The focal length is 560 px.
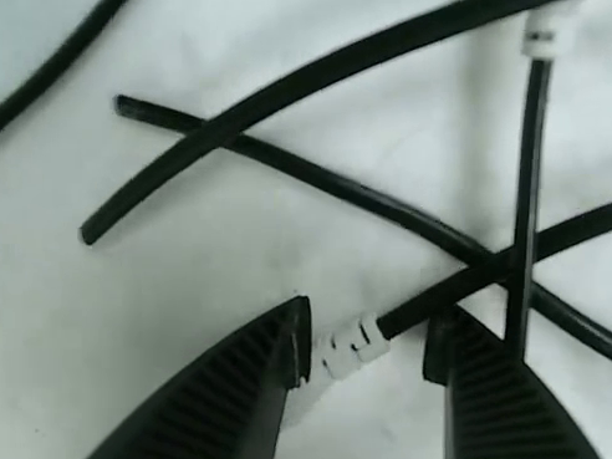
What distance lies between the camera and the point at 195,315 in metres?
0.172

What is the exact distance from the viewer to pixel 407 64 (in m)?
0.140

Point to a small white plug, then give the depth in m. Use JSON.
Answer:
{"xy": [352, 342], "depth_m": 0.156}

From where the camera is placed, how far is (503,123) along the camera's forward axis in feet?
0.454

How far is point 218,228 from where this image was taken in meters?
0.162

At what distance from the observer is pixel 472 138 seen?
0.141 metres

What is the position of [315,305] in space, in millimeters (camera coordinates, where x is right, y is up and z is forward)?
(3, -22, 161)

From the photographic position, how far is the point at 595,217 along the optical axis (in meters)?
0.125

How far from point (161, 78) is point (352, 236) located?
68 millimetres

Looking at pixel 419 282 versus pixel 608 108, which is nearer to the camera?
pixel 608 108

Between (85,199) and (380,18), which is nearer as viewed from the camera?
(380,18)

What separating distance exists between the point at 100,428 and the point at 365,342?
0.327ft

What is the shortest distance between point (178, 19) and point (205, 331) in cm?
8.8

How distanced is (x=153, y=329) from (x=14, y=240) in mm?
52

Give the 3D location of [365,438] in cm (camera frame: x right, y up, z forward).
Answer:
(1.7, -6.1, 16.3)

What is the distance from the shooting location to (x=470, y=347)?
11.5cm

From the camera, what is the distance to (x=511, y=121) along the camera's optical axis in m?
0.138

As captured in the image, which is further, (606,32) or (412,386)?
(412,386)

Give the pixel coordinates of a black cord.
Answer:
[439, 292]
